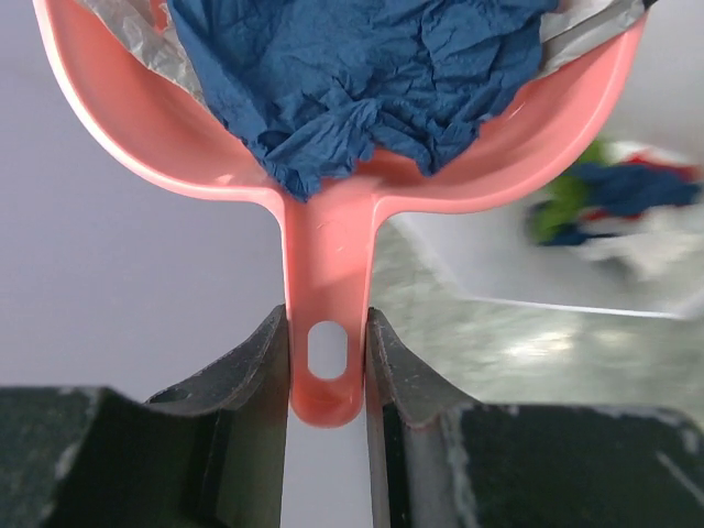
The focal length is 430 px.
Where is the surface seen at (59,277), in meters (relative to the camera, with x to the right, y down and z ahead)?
(-0.220, 0.008, 0.323)

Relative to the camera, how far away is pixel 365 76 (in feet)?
0.336

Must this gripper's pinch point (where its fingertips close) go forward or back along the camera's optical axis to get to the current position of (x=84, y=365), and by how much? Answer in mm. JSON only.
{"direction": "forward", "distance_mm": 167}

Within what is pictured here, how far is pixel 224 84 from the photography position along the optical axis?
0.102 metres

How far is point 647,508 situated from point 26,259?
379mm

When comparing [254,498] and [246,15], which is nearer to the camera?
[254,498]

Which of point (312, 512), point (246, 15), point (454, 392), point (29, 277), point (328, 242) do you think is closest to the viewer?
point (454, 392)

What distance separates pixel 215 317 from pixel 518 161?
36.7cm

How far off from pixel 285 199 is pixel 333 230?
0.018 metres

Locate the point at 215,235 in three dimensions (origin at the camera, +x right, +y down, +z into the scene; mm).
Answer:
(-146, -33, 464)

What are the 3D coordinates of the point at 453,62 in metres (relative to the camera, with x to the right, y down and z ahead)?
(0.024, -0.048, 0.101)

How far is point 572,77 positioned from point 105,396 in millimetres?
126

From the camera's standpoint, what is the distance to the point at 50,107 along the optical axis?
14.23 inches

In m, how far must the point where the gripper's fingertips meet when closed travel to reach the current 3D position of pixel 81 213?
0.304

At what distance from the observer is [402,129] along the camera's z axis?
10.9 cm

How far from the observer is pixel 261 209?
543 millimetres

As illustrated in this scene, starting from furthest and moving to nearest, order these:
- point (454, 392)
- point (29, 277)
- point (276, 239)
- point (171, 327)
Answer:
1. point (276, 239)
2. point (171, 327)
3. point (29, 277)
4. point (454, 392)

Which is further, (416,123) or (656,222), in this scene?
(656,222)

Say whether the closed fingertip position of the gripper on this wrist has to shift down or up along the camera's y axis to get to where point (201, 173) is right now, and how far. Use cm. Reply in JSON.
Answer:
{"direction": "up", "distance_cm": 4.3}

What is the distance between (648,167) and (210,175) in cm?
44.4

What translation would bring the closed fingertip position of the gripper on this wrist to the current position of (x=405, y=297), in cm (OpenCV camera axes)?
(7.5, 2.1, 39.7)

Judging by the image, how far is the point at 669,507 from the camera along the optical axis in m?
0.029

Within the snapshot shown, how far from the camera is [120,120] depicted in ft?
0.372

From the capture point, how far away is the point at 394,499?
6.6cm

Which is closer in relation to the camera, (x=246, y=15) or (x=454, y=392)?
(x=454, y=392)

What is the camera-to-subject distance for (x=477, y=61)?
101 millimetres

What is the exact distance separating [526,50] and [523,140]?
0.088ft
